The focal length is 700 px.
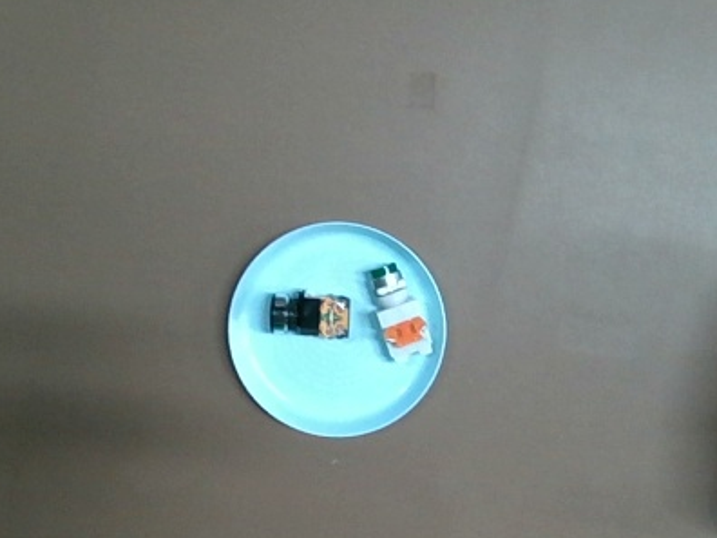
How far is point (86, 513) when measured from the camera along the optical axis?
61.7cm

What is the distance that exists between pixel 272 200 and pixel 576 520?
395 millimetres

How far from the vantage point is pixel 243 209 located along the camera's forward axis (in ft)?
1.98

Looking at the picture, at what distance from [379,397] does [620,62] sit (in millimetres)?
348

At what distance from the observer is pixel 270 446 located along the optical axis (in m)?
0.61

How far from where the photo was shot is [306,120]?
1.964 ft

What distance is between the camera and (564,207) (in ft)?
1.99

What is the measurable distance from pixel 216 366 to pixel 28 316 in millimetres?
169

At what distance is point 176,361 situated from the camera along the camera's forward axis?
0.61 m

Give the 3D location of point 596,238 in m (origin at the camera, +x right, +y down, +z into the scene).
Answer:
(0.205, -0.026, 0.607)

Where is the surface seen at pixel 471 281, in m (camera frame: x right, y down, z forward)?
(0.098, 0.012, 0.608)

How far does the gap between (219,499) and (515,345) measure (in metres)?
0.30

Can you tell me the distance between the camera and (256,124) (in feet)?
1.96

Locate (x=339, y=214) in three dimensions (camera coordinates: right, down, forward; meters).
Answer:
(-0.016, -0.046, 0.604)

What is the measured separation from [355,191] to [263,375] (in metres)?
0.18

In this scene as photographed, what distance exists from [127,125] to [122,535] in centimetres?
36.3

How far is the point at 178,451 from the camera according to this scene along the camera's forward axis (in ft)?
2.02

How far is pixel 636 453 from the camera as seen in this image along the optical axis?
0.62 metres
